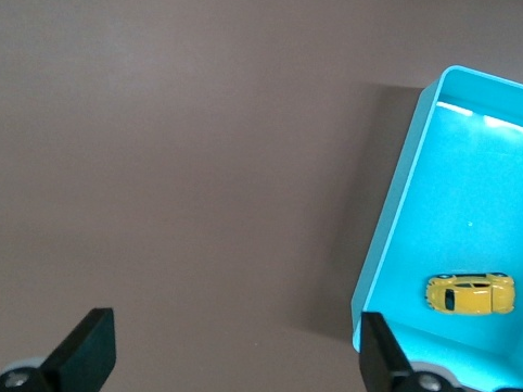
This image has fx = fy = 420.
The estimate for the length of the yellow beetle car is 10.5 cm.
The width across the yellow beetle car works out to 4.8 cm.
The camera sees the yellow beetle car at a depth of 50.4 cm.
